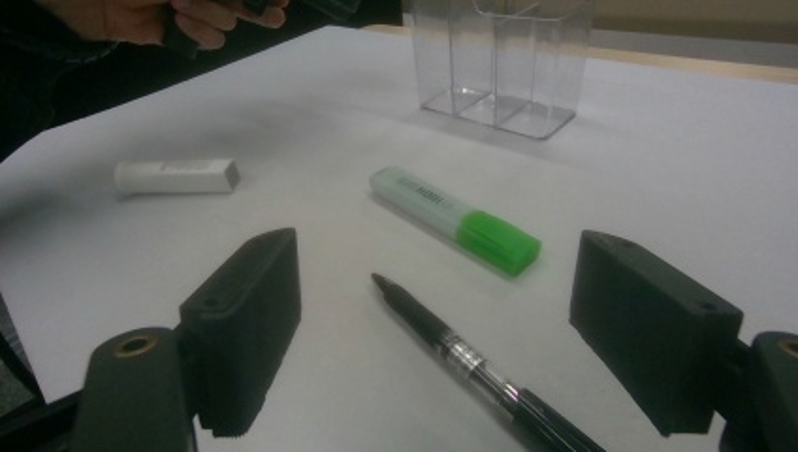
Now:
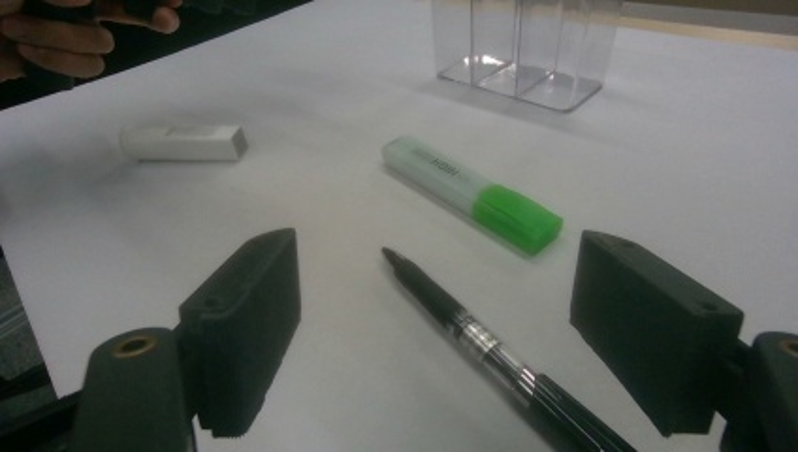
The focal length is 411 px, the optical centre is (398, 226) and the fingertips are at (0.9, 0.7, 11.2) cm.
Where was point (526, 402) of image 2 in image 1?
[510, 416]
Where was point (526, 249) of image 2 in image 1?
[507, 271]
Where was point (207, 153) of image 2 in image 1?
[201, 186]
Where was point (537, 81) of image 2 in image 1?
[515, 111]
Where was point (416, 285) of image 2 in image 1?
[405, 308]
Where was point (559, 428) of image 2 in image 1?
[543, 440]
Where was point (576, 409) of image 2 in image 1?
[558, 421]
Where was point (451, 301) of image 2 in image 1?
[438, 322]
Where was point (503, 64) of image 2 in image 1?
[482, 95]
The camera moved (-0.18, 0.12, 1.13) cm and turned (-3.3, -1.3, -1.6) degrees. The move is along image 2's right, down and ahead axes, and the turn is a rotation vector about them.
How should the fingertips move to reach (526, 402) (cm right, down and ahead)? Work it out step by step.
In image 1: (510, 416)
Lens distortion: small
With the camera's turn undone = (510, 416) rotated by (3.3, 1.3, 1.6) degrees = (512, 392)
Shift in x = 512 - 526 = -14 px
Pixels from centre = 512 - 398 = 114 px
Depth = (focal length * move right - pixels from centre * move ahead) / shift = (411 * (-0.18) - 114 * 1.13) / (-14) = (-73.98 - 128.82) / (-14) = -202.8 / (-14) = 14.5 cm
Right of the camera = (x - centre x) * depth / focal length = (526 - 398) * 14.5 / 411 = 4.5 cm
Down from the camera = (y - centre y) * depth / focal length = (402 - 226) * 14.5 / 411 = 6.2 cm
From the fingertips = (right, down, depth) - fingertips = (4.5, 6.2, 14.5) - (0.9, 0.7, 11.2) = (3.6, 5.5, 3.3) cm
Would closing now pinch that exact spot? no
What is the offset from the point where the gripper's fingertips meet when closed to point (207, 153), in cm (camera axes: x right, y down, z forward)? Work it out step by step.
In image 1: (201, 186)
Lens distortion: small
With the camera's turn undone = (201, 186) rotated by (3.3, 1.3, 1.6) degrees = (212, 157)
Shift in x = 212 - 207 = 5 px, too small to triangulate
Depth by eye: about 29.3 cm
Right of the camera = (x - centre x) * depth / focal length = (207 - 398) * 29.3 / 411 = -13.6 cm
Down from the camera = (y - centre y) * depth / focal length = (153 - 226) * 29.3 / 411 = -5.2 cm
From the fingertips = (right, down, depth) - fingertips = (-13.6, -5.2, 29.3) - (0.9, 0.7, 11.2) = (-14.5, -5.9, 18.1) cm
Would closing now pinch that exact spot? no
